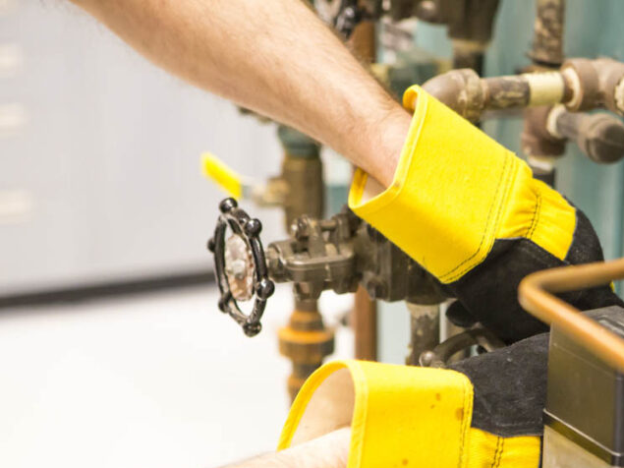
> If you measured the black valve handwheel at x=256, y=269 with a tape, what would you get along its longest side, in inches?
4.0 in.
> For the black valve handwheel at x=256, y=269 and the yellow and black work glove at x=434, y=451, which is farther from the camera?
The black valve handwheel.
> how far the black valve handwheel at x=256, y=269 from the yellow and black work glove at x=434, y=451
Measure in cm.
30.0 cm.
